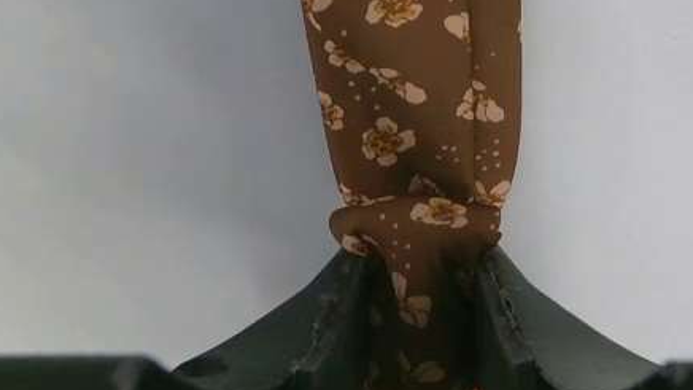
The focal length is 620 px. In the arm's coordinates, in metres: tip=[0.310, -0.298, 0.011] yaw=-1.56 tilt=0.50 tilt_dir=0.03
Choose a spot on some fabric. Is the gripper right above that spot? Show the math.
Fabric: at (399, 93)
Spot straight below the gripper: (420, 249)
Offset right in the picture ~ -0.004 m
Offset up in the picture ~ 0.042 m
Picture right, in the arm's axes = (cos(yaw), sin(yaw)) = (cos(-1.56), sin(-1.56)) = (0.011, -1.000)
Picture up, in the arm's axes = (-sin(yaw), cos(yaw)) = (1.000, 0.011)
Move = offset right * picture right + offset up * picture up = -0.004 * (0.011, -1.000) + 0.042 * (1.000, 0.011) = (0.042, 0.004) m
Target = tip + move = (0.310, -0.298) + (0.042, 0.004) = (0.352, -0.294) m
Length of the move = sqrt(0.042**2 + 0.004**2) = 0.042 m
Lined up (within 0.02 m)? 0.042 >= 0.02, so no
